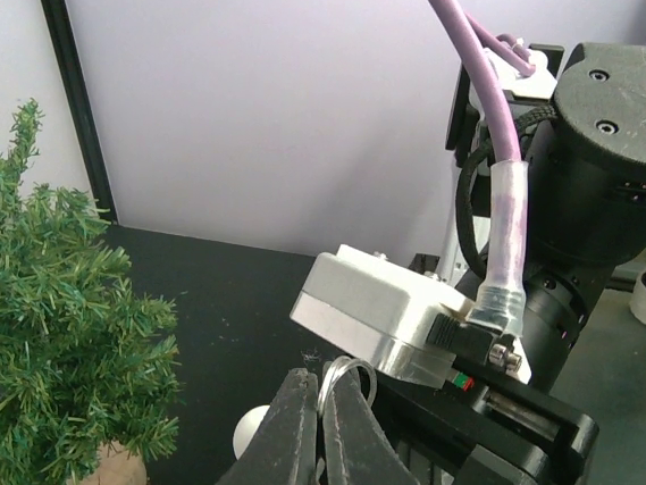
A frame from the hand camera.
> Does the spot at pixel 579,360 appear deeper in the image than the spot at pixel 27,184? Reply YES or NO.
NO.
> how much further is the spot at pixel 236,219 than the spot at pixel 283,2 from the cam
Measure in inches. Just the number.
10.4
> depth of the spot at pixel 514,474
Measure in inches. Just the number.
5.2
> Less than 30 in from the camera: is that where the spot at pixel 190,178 is? Reply YES or NO.
NO.
> How far is the spot at pixel 579,360 away from the spot at pixel 27,184 (inches)? Just the number.
40.4
> How far does the camera sit from the spot at pixel 150,219 (inches)? Just the number.
41.8
